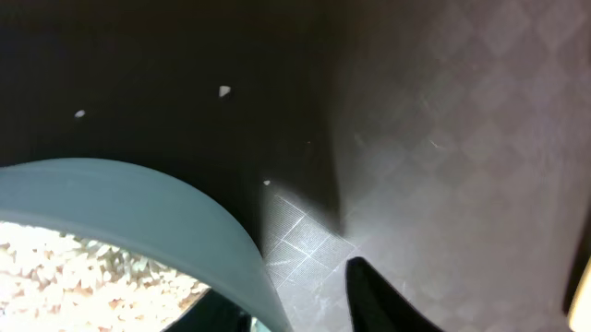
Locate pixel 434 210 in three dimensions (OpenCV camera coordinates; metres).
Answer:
(0.050, 0.016, 0.110)

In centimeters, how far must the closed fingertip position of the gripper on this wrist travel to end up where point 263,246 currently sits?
1.6

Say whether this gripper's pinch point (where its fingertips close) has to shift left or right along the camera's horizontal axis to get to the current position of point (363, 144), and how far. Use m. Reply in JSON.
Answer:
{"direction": "right", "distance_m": 0.022}

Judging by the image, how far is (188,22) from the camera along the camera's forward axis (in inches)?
3.01

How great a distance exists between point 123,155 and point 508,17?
119 mm

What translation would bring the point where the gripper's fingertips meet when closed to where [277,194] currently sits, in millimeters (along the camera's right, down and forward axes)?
(-6, -25, 3)

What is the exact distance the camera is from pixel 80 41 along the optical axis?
2.95 inches

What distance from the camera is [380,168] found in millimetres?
100

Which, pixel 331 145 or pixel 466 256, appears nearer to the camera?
pixel 331 145

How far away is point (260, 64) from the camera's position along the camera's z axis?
0.082 m

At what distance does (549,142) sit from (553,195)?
24 mm

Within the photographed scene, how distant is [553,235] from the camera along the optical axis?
0.122 m

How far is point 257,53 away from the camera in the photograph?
8.1 centimetres

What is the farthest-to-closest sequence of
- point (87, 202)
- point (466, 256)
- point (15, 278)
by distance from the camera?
point (466, 256) → point (15, 278) → point (87, 202)

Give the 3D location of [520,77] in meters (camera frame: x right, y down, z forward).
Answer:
(0.070, -0.028, 0.094)

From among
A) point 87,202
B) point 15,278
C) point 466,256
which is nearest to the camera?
point 87,202

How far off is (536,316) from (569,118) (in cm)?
9.9

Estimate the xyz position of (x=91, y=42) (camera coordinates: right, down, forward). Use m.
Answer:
(-0.052, -0.031, 0.075)

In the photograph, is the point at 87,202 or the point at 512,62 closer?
the point at 87,202

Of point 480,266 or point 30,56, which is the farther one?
point 480,266

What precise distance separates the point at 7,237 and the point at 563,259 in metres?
0.203

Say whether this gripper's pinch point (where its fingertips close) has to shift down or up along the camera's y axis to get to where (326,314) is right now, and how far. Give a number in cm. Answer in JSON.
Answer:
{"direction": "down", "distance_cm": 2.8}

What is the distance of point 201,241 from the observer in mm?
72

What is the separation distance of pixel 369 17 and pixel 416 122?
35mm

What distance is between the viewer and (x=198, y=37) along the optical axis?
0.078 metres

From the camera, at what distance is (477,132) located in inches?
3.91
